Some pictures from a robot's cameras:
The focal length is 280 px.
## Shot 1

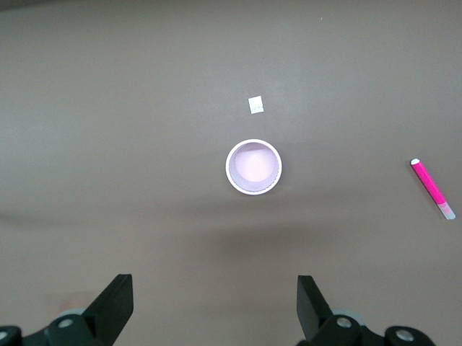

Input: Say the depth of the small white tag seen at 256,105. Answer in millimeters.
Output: 523 mm
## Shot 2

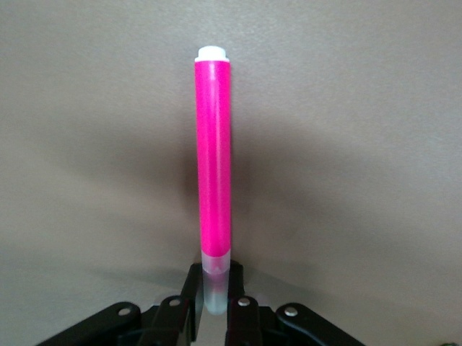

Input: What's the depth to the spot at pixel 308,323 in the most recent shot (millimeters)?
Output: 102 mm
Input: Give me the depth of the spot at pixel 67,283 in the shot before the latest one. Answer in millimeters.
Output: 616 mm
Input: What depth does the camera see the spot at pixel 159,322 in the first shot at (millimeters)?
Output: 607 mm
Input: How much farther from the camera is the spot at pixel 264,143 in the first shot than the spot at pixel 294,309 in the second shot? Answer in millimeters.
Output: 342 mm
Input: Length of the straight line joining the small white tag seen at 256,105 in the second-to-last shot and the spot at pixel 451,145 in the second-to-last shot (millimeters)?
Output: 358 mm
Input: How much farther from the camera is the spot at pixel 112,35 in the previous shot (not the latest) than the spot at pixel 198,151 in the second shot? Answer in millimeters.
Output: 404 mm
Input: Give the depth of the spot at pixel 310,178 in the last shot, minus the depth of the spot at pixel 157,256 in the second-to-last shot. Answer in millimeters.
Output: -446 mm
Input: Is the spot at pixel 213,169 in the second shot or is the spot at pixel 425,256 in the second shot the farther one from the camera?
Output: The spot at pixel 425,256 in the second shot
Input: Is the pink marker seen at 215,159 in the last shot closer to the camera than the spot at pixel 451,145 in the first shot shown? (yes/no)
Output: Yes
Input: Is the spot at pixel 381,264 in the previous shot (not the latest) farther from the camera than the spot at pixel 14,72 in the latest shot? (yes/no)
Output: Yes
